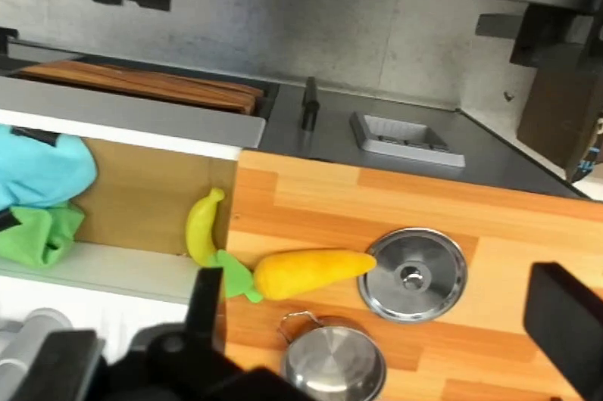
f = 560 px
A gripper closing on the orange-yellow toy vegetable needs an opening of about 3 centimetres.
Measured across, the lid comes to 8 centimetres.
The longest side of the orange-yellow toy vegetable is approximately 11 centimetres.
In camera coordinates, the white sink has a depth of 54 centimetres.
